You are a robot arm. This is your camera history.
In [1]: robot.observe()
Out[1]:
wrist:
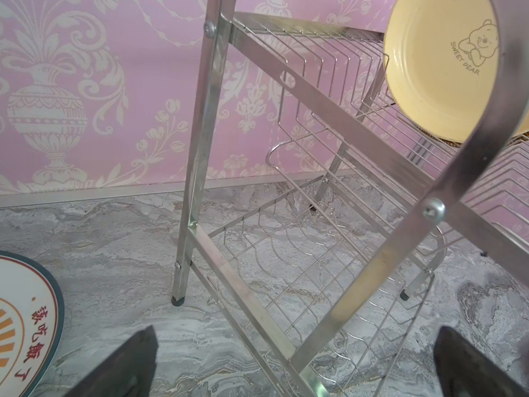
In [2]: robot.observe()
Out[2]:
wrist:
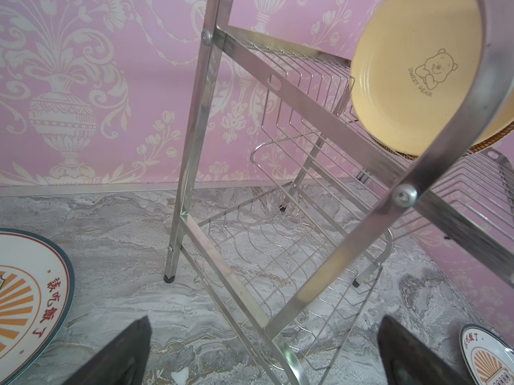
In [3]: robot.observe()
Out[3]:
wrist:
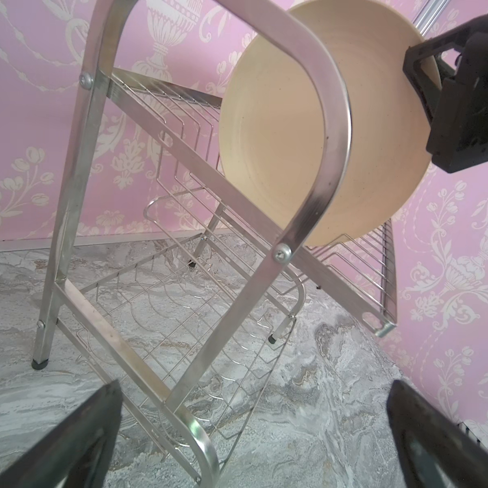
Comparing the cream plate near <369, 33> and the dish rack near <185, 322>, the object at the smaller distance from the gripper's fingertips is the cream plate.
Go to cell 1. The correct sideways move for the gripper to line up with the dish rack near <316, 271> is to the right.
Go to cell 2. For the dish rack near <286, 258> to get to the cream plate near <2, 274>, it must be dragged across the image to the left.
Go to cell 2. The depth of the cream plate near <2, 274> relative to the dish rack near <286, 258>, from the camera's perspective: closer.
